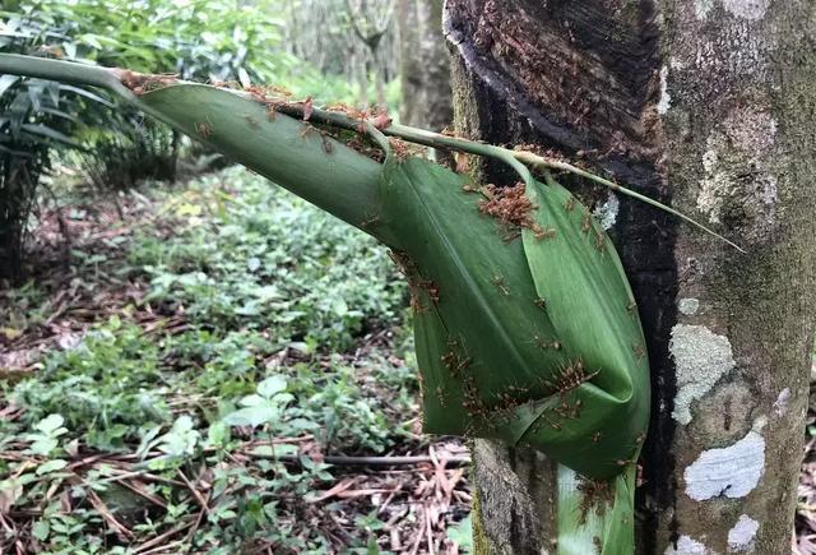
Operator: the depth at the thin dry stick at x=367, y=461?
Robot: About 2219mm
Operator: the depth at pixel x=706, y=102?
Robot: About 1082mm
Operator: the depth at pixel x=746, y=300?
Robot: About 1125mm
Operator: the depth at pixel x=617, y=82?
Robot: About 1097mm
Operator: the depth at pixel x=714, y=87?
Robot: About 1080mm
